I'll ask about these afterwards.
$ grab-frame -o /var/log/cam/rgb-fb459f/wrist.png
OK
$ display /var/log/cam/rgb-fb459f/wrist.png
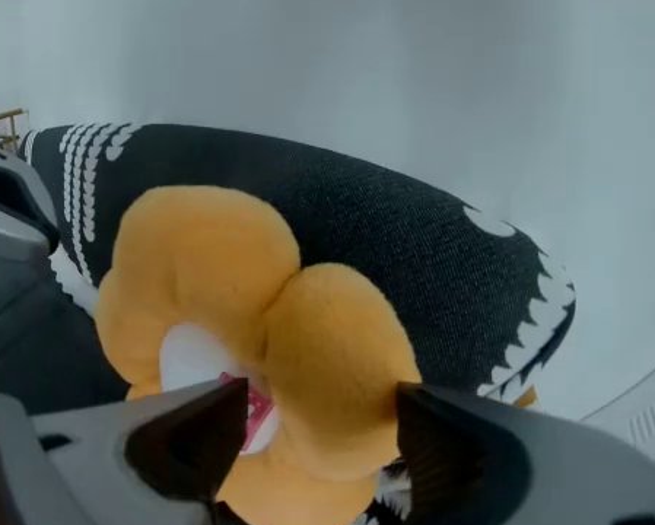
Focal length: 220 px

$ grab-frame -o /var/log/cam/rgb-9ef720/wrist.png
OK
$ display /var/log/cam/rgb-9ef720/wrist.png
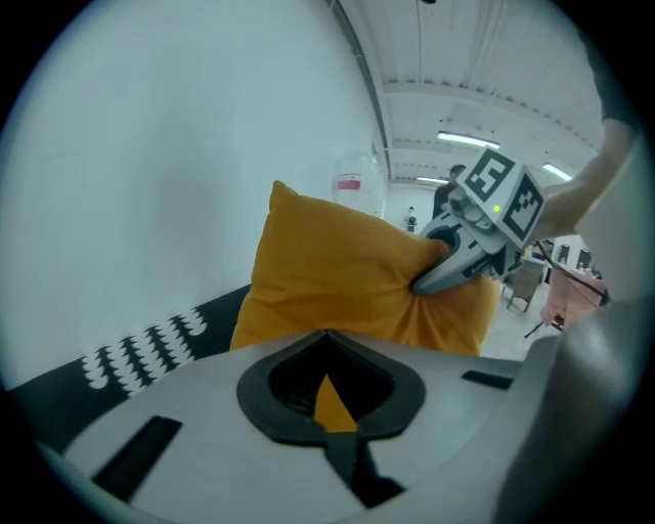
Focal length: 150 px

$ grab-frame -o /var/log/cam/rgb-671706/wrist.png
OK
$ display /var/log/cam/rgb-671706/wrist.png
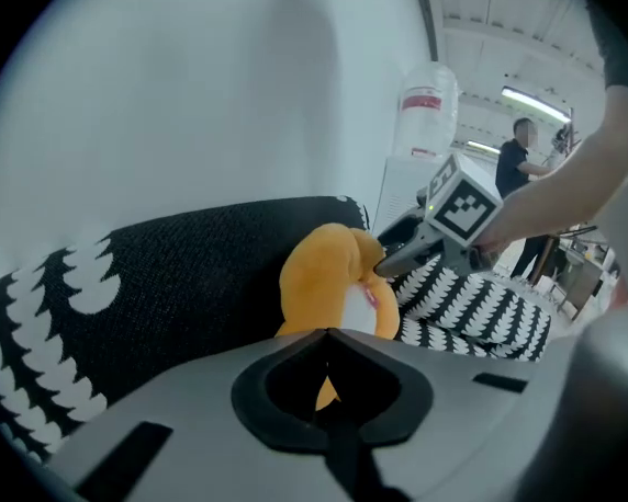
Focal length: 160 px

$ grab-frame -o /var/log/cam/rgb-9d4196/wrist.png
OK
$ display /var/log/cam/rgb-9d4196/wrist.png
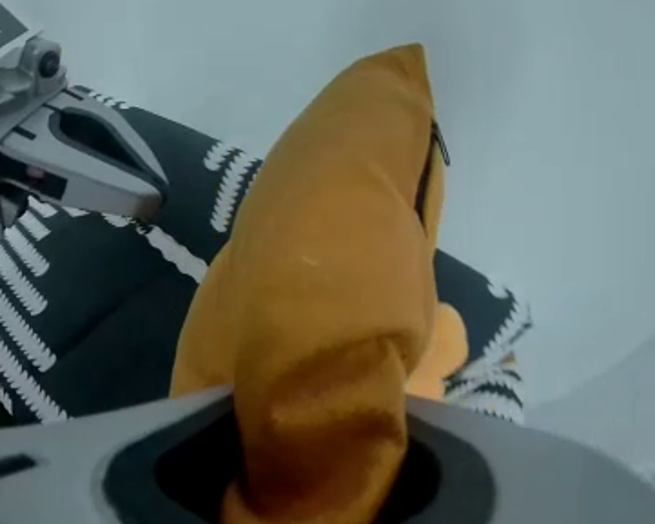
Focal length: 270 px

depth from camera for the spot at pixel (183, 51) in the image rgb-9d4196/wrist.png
488 millimeters
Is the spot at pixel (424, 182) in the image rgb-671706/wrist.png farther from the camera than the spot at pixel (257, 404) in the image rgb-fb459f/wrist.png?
Yep
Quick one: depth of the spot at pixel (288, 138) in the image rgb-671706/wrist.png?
236 millimeters
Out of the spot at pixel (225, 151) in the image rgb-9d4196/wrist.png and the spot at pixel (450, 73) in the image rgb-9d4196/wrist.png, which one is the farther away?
The spot at pixel (225, 151) in the image rgb-9d4196/wrist.png
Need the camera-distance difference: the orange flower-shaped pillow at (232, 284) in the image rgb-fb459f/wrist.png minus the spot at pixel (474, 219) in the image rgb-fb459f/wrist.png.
-22 millimeters
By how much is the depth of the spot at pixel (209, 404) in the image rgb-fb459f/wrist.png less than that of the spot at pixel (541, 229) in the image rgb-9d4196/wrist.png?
372 millimeters
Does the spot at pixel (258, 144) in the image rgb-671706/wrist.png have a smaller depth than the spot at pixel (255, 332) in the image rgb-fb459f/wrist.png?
Nope
